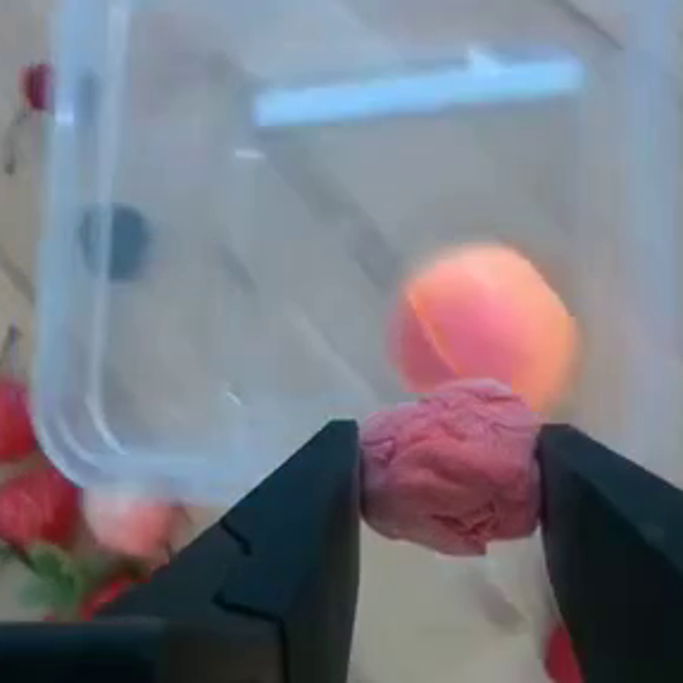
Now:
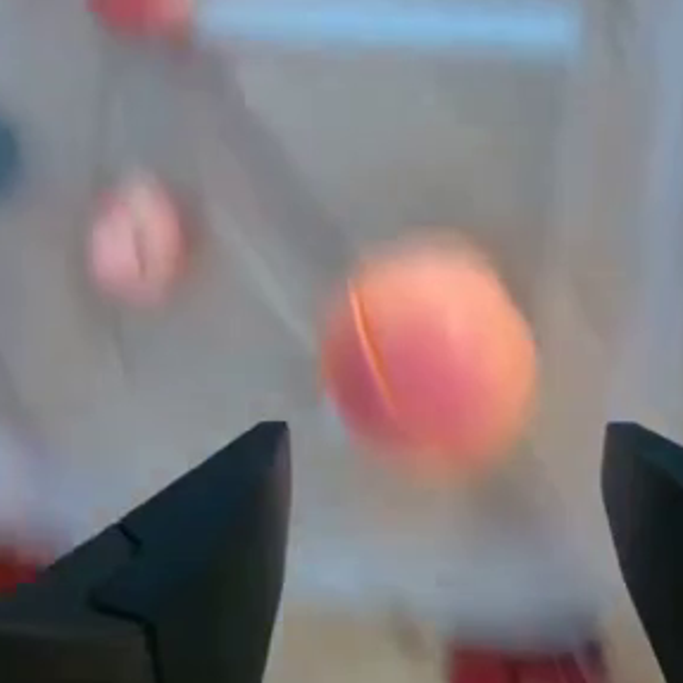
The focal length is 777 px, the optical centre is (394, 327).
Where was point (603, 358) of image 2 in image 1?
[643, 335]
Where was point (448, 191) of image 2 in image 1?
[490, 215]
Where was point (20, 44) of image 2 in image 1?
[145, 155]
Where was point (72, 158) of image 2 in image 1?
[189, 235]
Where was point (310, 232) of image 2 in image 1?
[381, 265]
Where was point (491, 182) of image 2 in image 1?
[525, 202]
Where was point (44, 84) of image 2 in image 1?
[164, 182]
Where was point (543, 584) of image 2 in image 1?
hidden
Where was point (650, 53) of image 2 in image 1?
[642, 79]
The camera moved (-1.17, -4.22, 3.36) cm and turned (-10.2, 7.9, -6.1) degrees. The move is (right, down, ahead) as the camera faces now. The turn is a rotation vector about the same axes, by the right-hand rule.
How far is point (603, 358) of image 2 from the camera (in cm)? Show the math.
In image 1: (643, 335)
Lens distortion: small
Without the rotation = (643, 335) rotated by (10.2, -7.9, 6.1) degrees = (536, 218)
Shift in y = 218 - 358 = -140 px
Pixels from centre = 218 - 327 = -109 px
Depth = (focal length * move down - pixels from centre * move ahead) / shift = (777 * (-4.22) - (-109) * 3.36) / (-140) = (-3278.94 - (-366.24)) / (-140) = -2912.7 / (-140) = 20.8 cm
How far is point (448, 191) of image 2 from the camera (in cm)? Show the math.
In image 1: (490, 215)
Lens distortion: small
Without the rotation = (490, 215) rotated by (10.2, -7.9, 6.1) degrees = (403, 76)
Shift in y = 76 - 191 = -115 px
Pixels from centre = 76 - 327 = -251 px
Depth = (focal length * move down - pixels from centre * move ahead) / shift = (777 * (-4.22) - (-251) * 3.36) / (-115) = (-3278.94 - (-843.36)) / (-115) = -2435.58 / (-115) = 21.2 cm
